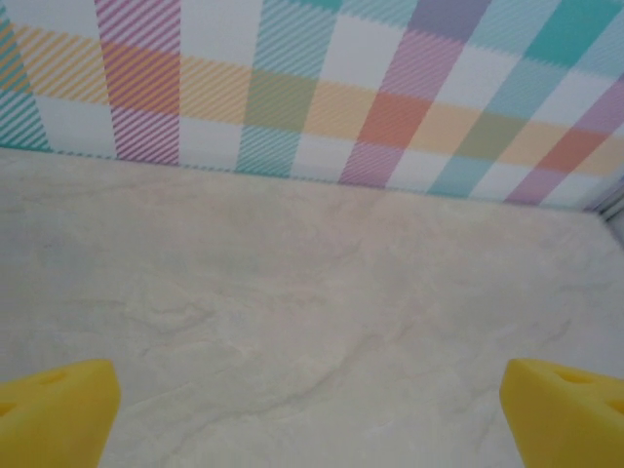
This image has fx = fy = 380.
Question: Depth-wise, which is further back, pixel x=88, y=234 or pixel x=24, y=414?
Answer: Looks like pixel x=88, y=234.

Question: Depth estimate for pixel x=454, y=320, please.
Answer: Estimated at 53.2 centimetres.

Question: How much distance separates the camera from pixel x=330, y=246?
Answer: Depth: 55.4 centimetres.

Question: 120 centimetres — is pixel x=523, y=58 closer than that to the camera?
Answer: Yes

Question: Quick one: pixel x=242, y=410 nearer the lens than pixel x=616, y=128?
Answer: Yes

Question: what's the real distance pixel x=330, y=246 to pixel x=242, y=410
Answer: roughly 25.3 centimetres

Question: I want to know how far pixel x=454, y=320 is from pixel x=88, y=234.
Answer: Roughly 49.3 centimetres.

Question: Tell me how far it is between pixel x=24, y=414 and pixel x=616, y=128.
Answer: I get 83.5 centimetres.

